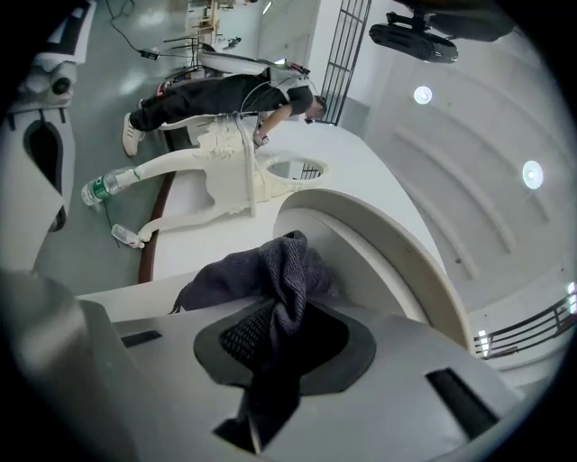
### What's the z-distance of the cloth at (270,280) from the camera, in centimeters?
10cm.

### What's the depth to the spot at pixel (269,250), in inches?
4in.

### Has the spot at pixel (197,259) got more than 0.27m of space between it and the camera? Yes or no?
Yes.

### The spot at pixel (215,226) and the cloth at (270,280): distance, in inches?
31in.

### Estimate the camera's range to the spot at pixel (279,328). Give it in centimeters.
8cm.

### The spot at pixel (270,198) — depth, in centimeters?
97cm.

